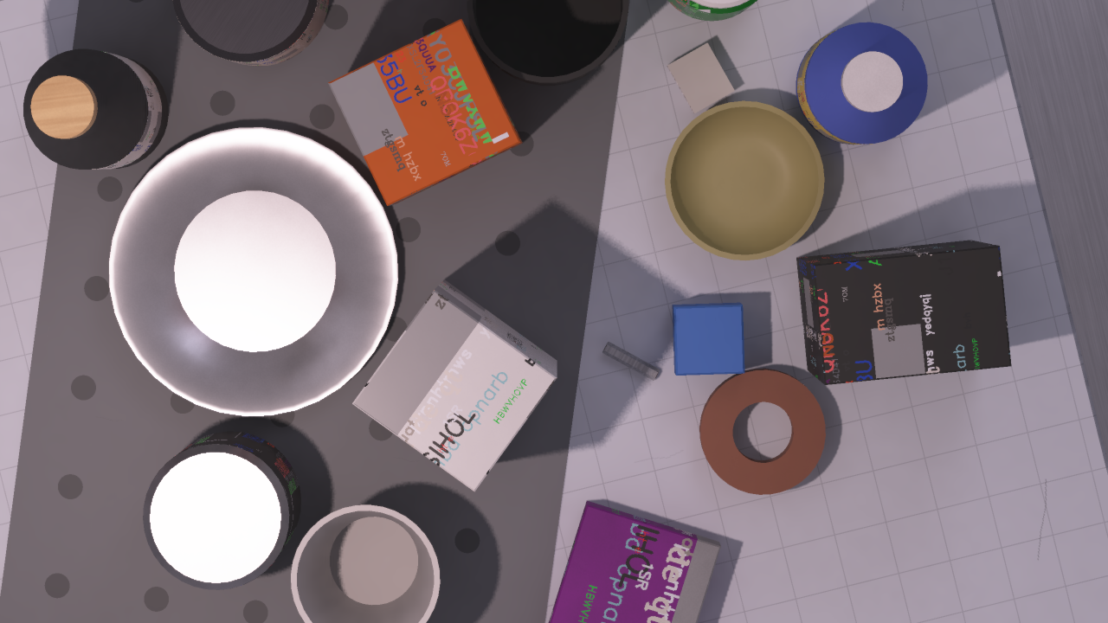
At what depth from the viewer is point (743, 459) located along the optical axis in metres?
2.309

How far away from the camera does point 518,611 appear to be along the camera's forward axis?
7.647ft

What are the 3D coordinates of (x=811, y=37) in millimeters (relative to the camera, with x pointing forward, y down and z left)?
(2321, -144, -136)

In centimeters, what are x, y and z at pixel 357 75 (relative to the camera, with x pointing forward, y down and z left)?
(219.7, -11.8, 9.8)

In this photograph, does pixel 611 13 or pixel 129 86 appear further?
pixel 611 13

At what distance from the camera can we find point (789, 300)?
232.6 cm

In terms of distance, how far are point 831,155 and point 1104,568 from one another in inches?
10.34

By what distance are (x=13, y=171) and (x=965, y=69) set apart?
1.657 feet

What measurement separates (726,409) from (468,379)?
214mm

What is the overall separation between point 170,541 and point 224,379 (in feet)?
0.415

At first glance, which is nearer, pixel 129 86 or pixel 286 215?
pixel 129 86

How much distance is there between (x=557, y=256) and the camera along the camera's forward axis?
2324mm

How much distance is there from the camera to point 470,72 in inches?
86.50

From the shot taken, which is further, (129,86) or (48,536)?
(48,536)

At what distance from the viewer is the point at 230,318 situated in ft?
7.616

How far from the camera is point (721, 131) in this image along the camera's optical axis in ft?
7.596

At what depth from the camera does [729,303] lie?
2318 millimetres
